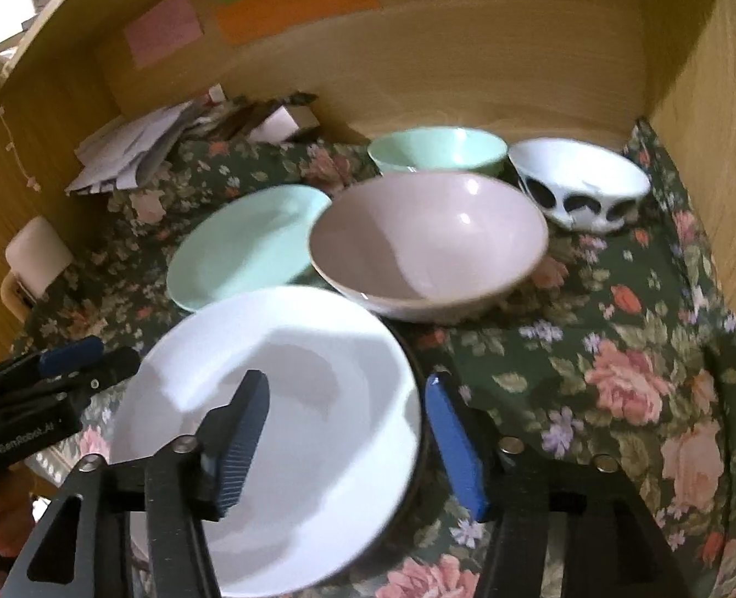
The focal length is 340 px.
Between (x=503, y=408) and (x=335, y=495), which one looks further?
(x=503, y=408)

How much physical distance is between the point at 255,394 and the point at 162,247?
0.366 meters

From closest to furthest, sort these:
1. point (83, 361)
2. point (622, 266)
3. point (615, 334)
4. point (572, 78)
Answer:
1. point (83, 361)
2. point (615, 334)
3. point (622, 266)
4. point (572, 78)

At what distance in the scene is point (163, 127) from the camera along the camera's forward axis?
29.8cm

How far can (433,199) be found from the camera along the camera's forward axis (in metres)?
0.268

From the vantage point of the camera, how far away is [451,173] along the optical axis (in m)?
0.260

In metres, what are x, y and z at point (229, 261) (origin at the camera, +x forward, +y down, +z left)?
(0.321, -0.038, 0.138)

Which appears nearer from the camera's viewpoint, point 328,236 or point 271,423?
point 271,423

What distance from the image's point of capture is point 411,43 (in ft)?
0.989

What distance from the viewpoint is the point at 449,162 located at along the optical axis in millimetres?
369

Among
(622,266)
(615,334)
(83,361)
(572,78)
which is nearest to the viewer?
(83,361)

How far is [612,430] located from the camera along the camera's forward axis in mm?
137

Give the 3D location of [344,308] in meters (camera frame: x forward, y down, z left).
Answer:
(0.206, 0.006, 0.014)

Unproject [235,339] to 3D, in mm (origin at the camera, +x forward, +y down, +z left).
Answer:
(224, 29, 92)

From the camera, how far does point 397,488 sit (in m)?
0.130

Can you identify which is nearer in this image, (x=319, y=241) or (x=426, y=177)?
(x=319, y=241)

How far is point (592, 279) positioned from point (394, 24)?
329 mm

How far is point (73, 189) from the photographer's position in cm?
31.6

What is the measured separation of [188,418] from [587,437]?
24.2 centimetres

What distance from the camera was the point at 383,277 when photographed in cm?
25.0

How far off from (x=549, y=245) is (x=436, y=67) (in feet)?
0.783

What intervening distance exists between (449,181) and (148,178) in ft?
1.008

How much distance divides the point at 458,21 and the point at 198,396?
0.432 meters
